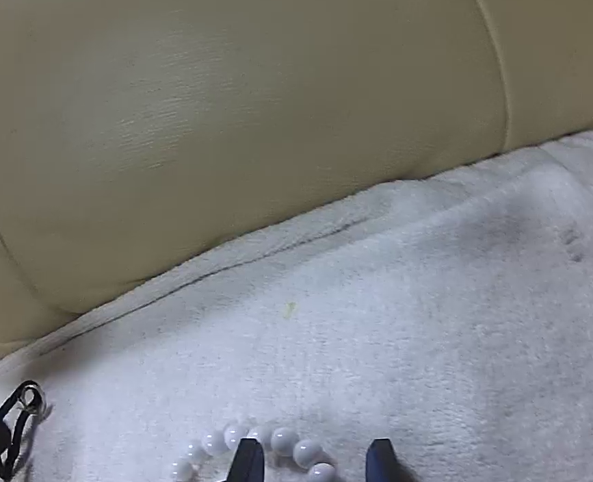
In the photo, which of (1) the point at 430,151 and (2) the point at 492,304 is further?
(1) the point at 430,151

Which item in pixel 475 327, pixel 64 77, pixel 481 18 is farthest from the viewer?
pixel 64 77

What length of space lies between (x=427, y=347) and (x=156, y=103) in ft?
0.510

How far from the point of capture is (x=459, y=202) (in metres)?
0.171

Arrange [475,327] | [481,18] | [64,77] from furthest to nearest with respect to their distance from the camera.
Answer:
[64,77], [481,18], [475,327]

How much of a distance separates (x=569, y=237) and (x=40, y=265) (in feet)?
0.863

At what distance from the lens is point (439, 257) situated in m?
0.156

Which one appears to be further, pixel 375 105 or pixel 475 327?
pixel 375 105

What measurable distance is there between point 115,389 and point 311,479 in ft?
0.385

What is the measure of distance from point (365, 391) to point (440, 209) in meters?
0.086

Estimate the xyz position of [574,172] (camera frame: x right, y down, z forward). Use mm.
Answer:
(123, -38, 160)

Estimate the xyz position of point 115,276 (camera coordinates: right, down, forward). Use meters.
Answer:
(-0.099, 0.016, 0.216)

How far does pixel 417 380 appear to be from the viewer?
4.97 inches

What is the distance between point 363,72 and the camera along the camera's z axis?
0.173m

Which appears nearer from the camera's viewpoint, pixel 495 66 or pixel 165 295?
pixel 495 66

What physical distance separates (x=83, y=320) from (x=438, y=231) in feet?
0.663

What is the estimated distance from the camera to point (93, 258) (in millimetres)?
211

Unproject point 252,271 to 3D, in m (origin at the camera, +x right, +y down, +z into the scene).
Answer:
(-0.021, 0.014, 0.199)

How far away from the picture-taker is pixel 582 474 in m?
0.083

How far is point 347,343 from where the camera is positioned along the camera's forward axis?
14.7 centimetres

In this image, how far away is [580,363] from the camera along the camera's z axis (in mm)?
105

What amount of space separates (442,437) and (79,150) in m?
0.203

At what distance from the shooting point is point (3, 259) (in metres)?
0.216
